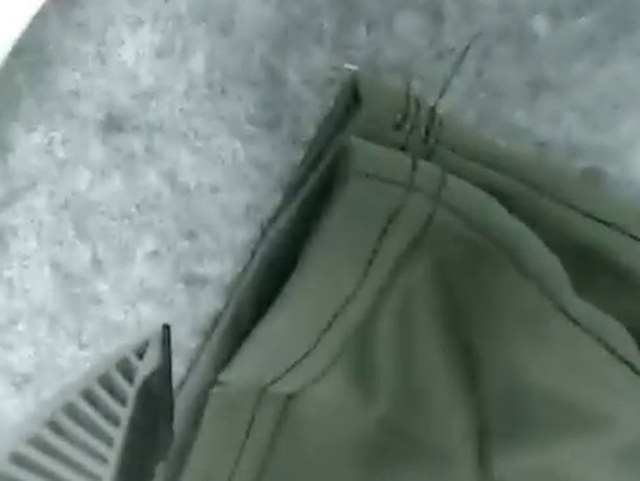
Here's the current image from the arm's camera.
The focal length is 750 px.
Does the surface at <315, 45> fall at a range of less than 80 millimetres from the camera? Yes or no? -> No
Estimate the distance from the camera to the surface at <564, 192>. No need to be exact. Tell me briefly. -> The depth of the surface at <564, 192> is 170 millimetres.
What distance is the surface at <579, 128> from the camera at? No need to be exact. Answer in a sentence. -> The surface at <579, 128> lies at roughly 170 millimetres from the camera.
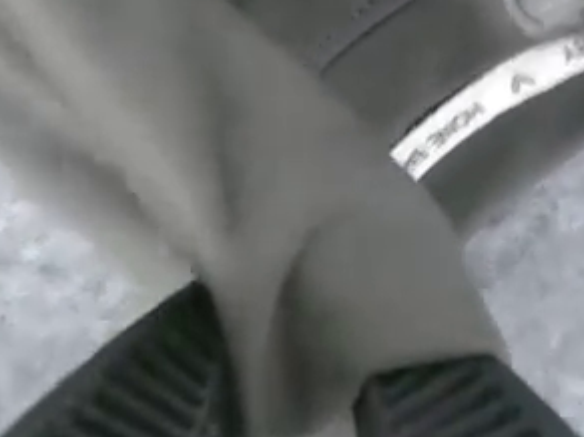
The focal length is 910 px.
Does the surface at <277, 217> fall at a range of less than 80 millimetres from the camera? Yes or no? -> No
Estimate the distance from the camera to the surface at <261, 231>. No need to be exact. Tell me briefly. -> The depth of the surface at <261, 231> is 126 millimetres.
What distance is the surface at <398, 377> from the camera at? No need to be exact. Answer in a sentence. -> The surface at <398, 377> lies at roughly 109 millimetres from the camera.
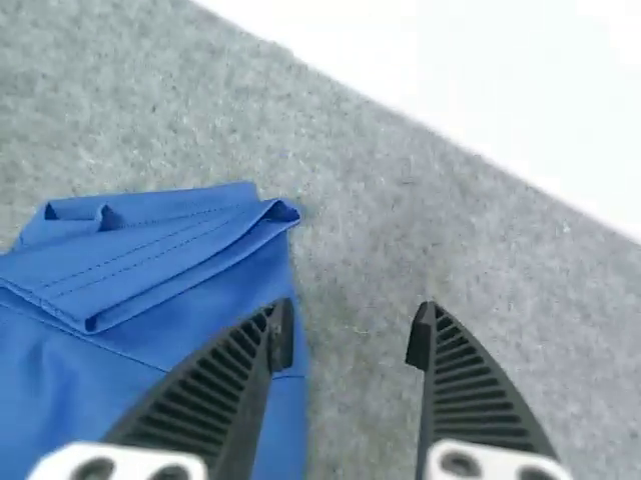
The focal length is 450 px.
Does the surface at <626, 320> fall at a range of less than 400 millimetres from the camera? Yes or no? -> Yes
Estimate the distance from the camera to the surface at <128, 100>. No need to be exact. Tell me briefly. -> The depth of the surface at <128, 100> is 217 millimetres.
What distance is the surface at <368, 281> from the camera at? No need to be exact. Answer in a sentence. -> The surface at <368, 281> lies at roughly 234 millimetres from the camera.
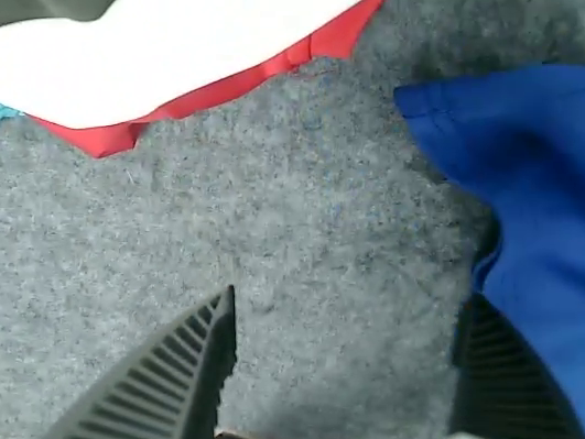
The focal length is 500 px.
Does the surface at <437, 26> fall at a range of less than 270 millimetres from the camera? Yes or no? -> Yes
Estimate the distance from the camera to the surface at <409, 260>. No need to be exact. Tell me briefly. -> The depth of the surface at <409, 260> is 211 millimetres.
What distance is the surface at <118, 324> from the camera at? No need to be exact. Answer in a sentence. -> The surface at <118, 324> lies at roughly 207 millimetres from the camera.
